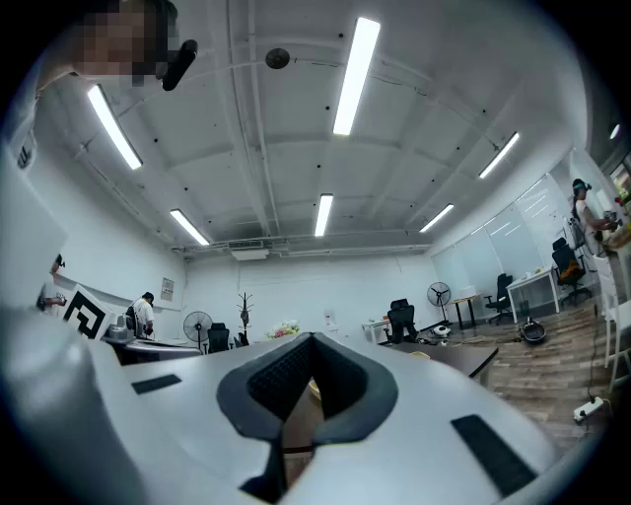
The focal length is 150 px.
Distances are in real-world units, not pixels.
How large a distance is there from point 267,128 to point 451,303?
18.472 ft

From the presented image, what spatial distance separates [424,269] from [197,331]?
689.4 cm

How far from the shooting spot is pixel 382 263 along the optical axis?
14.344 ft

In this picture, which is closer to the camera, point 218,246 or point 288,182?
point 288,182

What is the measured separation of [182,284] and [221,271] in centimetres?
122.7

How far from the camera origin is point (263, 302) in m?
3.620

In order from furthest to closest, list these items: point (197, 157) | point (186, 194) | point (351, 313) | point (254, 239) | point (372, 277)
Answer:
point (372, 277)
point (351, 313)
point (254, 239)
point (186, 194)
point (197, 157)

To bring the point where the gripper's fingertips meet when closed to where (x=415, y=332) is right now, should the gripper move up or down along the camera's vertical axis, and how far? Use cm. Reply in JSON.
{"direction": "down", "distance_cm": 123.7}

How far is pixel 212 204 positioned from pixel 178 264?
219.8 cm

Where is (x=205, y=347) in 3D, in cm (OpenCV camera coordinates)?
(-227.2, 183.6, 242.4)

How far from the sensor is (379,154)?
7.786 ft

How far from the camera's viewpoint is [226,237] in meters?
3.627

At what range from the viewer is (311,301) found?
3.729 m

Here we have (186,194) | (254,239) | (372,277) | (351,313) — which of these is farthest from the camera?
(372,277)

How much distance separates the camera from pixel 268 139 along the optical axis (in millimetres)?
1840

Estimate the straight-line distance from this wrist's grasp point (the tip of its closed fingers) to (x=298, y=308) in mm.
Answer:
3735

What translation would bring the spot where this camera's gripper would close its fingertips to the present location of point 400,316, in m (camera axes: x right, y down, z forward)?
(1.499, 0.931, 2.187)

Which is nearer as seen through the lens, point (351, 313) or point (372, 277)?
point (351, 313)

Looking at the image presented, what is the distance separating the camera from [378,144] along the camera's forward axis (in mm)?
2146

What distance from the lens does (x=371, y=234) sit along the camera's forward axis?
4594mm

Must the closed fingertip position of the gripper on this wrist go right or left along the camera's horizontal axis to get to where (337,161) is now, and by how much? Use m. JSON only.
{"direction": "right", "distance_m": 0.426}

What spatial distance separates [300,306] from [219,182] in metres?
3.206

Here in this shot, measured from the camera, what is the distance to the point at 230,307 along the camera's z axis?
342.2 centimetres

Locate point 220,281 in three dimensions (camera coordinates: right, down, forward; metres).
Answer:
(-2.582, 0.605, 3.667)

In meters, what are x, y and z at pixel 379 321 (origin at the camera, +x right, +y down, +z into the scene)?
(1.562, 1.498, 3.317)

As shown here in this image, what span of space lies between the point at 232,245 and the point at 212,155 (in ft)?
6.730
